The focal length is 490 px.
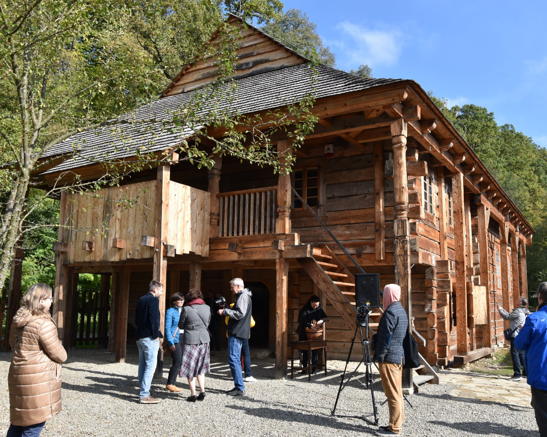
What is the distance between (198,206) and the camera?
33.5 feet

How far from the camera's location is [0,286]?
23.6 ft

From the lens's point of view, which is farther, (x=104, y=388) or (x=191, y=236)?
(x=191, y=236)

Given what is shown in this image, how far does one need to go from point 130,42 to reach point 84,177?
12.7 metres

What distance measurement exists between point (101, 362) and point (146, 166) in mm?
4783

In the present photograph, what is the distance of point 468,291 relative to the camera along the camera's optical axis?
13.3 metres

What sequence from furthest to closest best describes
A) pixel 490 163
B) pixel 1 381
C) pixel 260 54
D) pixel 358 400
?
pixel 490 163 → pixel 260 54 → pixel 1 381 → pixel 358 400

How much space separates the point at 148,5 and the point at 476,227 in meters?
12.1

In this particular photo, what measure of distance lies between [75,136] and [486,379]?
12073 mm

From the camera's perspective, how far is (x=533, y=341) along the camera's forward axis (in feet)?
15.9

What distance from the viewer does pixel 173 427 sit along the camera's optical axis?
5.82 metres

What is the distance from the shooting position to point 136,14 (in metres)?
24.8

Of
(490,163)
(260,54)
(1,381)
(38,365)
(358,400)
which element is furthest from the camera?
(490,163)

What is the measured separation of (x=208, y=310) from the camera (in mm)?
7277

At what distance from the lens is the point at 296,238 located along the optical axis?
955 cm

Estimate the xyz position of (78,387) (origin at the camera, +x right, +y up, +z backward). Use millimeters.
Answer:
(-3228, -2802, -8094)

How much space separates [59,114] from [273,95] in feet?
14.7

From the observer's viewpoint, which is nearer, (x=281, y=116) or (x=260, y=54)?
(x=281, y=116)

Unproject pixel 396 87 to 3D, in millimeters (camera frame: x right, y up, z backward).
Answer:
(2200, 2343, -8719)

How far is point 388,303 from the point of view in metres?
5.65

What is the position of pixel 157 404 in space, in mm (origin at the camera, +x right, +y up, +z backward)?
(-1620, -2614, -6852)

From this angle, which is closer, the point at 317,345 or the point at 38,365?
the point at 38,365

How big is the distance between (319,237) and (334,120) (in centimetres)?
280
